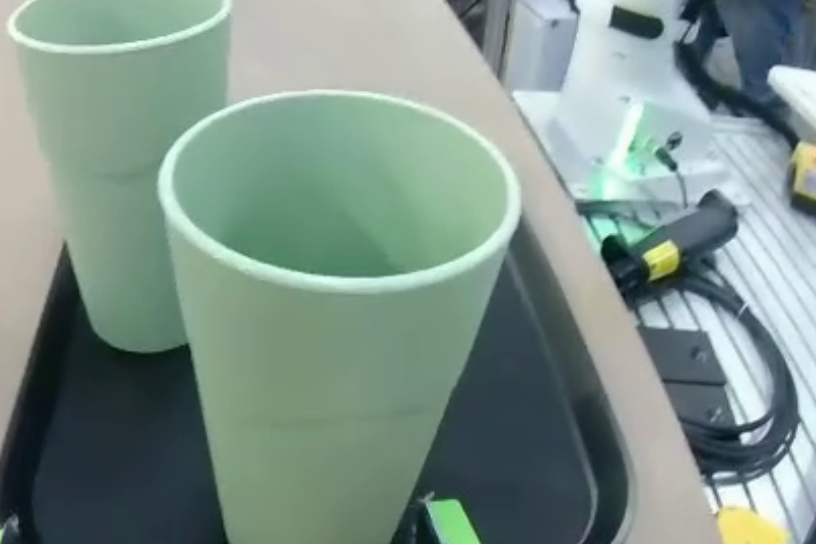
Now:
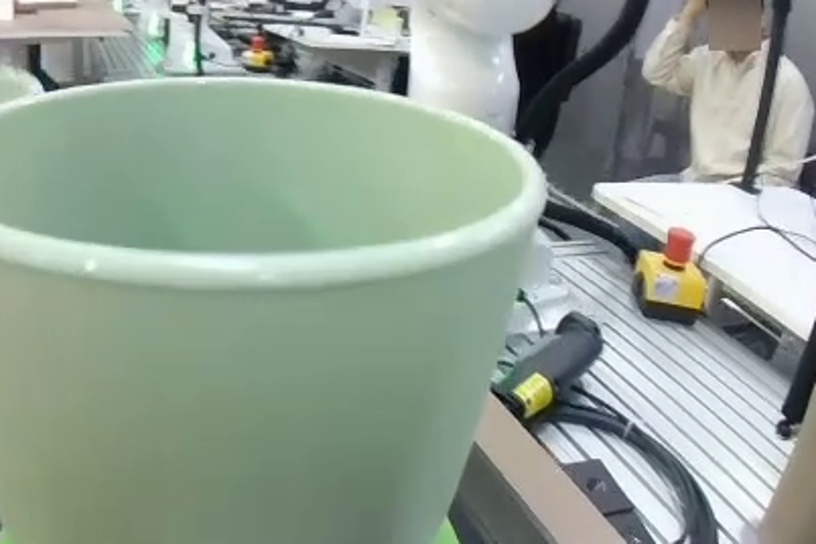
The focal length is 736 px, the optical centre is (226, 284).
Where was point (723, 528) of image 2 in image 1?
[804, 424]
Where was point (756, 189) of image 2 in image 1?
out of view
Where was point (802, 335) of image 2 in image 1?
out of view
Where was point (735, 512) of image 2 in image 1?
out of view
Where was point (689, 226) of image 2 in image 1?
out of view
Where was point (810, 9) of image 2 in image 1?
out of view
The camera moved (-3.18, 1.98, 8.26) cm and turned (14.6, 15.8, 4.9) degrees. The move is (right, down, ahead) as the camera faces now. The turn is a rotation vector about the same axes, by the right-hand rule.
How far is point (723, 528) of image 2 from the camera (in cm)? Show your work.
Same point in image 1: (804, 424)
Lens distortion: too large to triangulate
Estimated depth ≈ 45.0 cm
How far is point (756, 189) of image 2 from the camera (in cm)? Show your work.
Same point in image 1: out of view, so can't triangulate
Estimated depth ≈ 105.5 cm
